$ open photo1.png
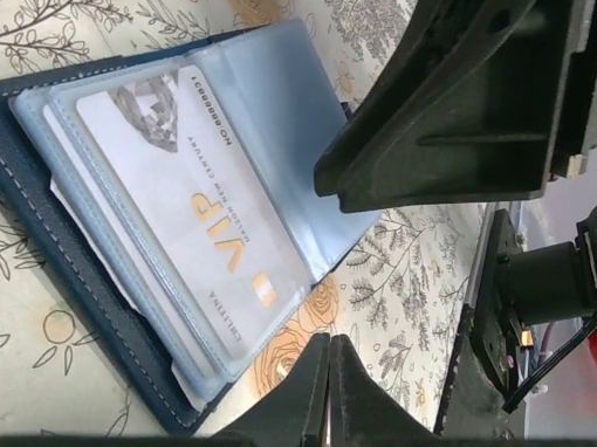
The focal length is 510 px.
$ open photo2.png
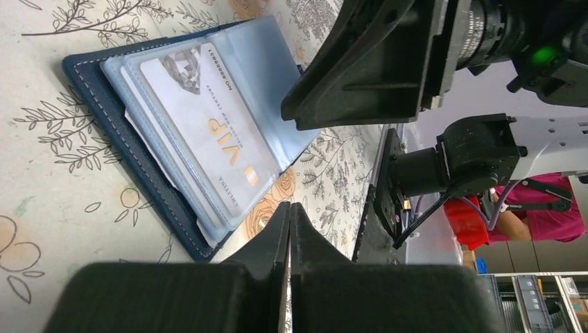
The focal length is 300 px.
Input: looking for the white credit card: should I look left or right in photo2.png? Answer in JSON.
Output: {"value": "left"}
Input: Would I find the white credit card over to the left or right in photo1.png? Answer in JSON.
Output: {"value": "left"}
